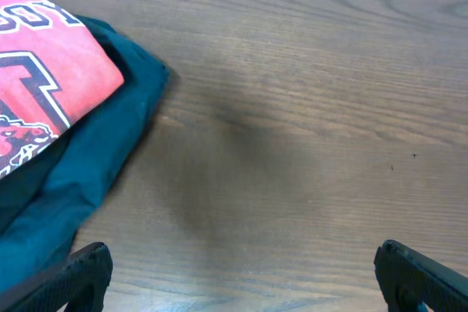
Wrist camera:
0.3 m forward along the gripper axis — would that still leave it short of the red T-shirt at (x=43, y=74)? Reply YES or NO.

NO.

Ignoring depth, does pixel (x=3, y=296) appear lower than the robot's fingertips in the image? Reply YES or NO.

YES.

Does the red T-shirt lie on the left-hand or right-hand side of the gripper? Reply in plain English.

Left, judging by the image.

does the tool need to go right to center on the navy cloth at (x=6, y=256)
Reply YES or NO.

NO.

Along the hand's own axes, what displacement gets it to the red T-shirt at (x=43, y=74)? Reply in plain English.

The gripper should go 0.14 m left, 0.04 m up and 0.13 m forward.

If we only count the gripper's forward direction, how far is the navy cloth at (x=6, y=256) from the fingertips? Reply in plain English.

Roughly 0.08 m.

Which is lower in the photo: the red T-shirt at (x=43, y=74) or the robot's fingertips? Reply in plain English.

The robot's fingertips are lower in the photo.

